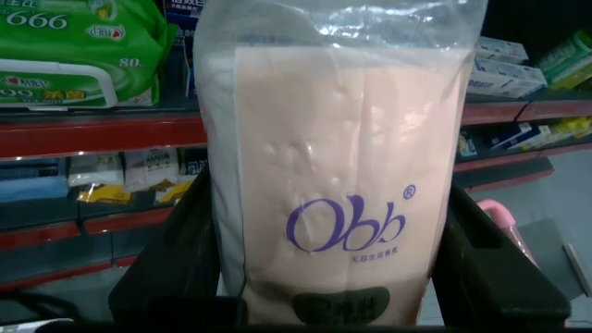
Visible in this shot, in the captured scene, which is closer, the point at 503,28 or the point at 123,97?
the point at 123,97

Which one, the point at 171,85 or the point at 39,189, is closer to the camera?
the point at 171,85

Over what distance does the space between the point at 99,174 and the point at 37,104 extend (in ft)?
1.286

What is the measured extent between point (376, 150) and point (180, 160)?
24.81 inches

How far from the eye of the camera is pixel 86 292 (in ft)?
3.111

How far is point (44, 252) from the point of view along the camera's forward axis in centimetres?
86.4

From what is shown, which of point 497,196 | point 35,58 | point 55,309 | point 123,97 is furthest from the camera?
point 497,196

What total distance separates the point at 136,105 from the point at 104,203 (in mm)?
424

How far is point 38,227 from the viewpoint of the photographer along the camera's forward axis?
594 mm

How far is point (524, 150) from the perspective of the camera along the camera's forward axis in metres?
1.185

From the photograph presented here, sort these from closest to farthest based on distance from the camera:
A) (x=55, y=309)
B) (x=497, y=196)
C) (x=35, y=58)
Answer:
(x=35, y=58), (x=55, y=309), (x=497, y=196)

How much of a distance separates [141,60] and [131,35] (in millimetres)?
20

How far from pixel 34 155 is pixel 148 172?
331 mm

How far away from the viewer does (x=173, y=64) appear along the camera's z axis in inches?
14.07

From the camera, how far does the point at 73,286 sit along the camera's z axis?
0.937m

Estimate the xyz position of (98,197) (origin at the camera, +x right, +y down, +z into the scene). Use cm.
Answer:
(-40.7, 6.0, 64.0)

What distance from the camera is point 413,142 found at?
0.249ft

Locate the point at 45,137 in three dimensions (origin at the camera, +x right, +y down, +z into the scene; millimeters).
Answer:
(-242, -31, 300)

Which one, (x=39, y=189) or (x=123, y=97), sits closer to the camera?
(x=123, y=97)

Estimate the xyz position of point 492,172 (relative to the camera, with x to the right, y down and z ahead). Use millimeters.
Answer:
(996, 19, 1515)

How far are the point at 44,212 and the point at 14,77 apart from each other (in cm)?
48.2

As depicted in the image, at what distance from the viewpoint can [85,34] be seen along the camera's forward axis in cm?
23.4

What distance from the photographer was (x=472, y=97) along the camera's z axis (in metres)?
0.545
